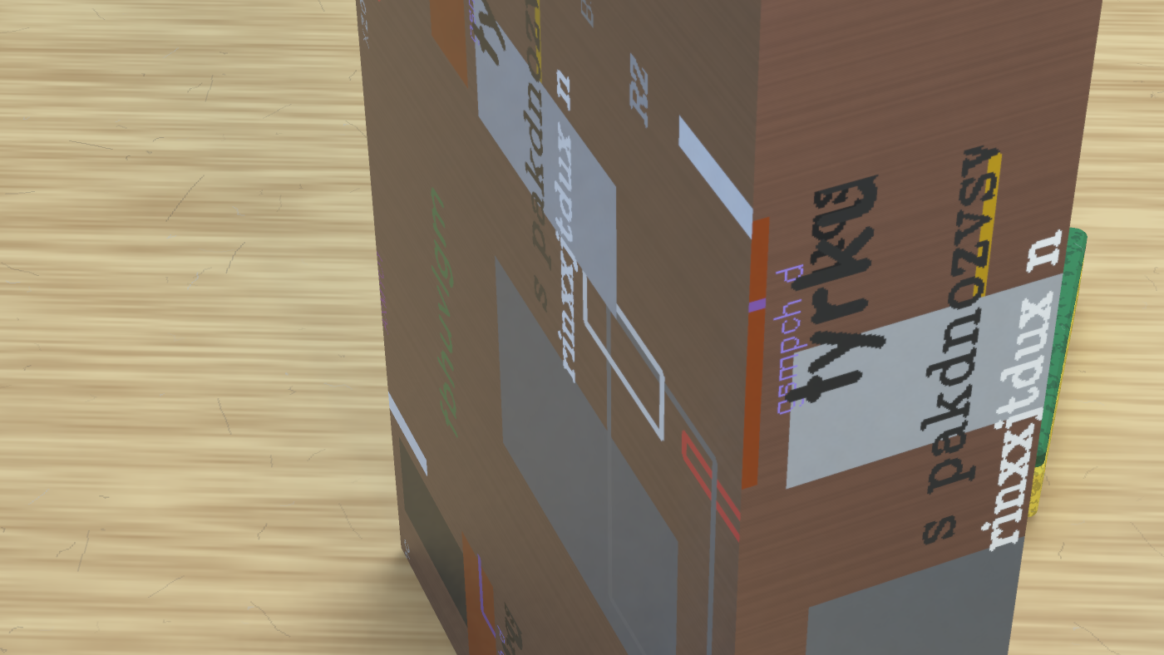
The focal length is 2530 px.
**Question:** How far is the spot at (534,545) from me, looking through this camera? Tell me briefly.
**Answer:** About 20.9 inches from the camera.

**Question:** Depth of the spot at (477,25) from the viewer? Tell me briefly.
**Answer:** 18.4 inches, roughly.

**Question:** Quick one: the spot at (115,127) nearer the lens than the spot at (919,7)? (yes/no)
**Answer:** no

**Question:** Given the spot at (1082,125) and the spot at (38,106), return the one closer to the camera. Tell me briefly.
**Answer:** Looks like the spot at (1082,125).

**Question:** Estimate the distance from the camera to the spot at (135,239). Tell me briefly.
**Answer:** Depth: 29.9 inches.

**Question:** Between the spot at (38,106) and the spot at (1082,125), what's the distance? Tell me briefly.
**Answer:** 19.7 inches or so.

